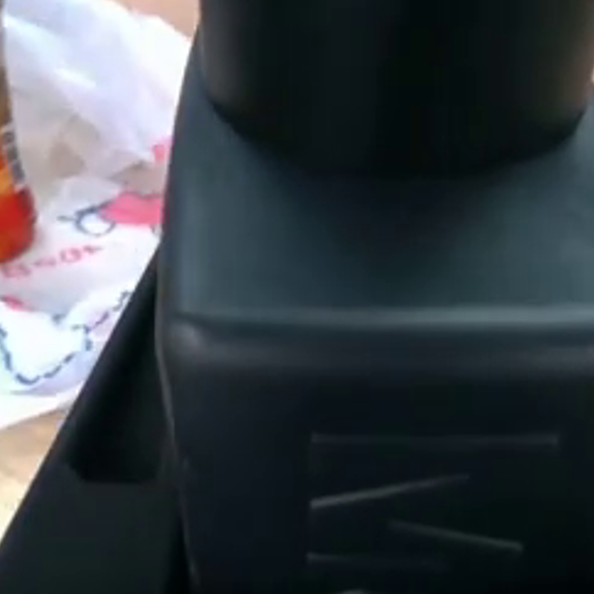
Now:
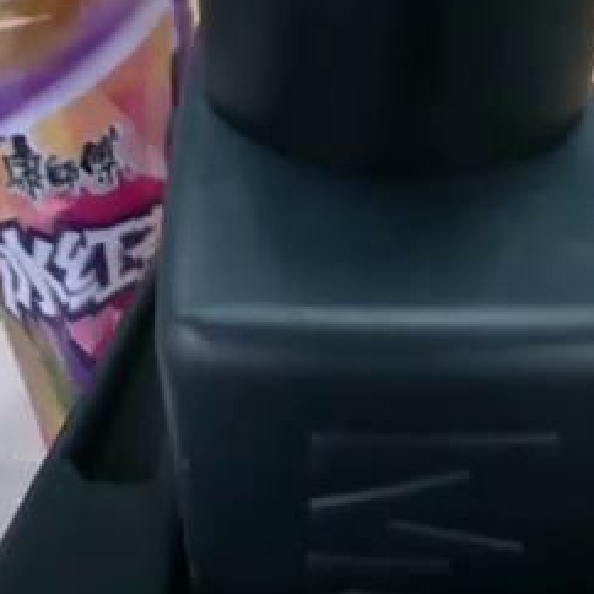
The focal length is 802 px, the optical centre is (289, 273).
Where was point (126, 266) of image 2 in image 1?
out of view
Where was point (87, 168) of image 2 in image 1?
out of view
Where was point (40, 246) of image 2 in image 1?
out of view
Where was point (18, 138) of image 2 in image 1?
out of view
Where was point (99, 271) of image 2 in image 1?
out of view
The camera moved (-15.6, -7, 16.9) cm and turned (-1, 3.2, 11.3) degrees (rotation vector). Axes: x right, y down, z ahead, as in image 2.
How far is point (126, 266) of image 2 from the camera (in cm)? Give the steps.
Same point in image 1: out of view, so can't triangulate
Estimated depth ~ 16.8 cm
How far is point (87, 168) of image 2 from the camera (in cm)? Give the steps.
Same point in image 1: out of view, so can't triangulate
Estimated depth ~ 15.3 cm
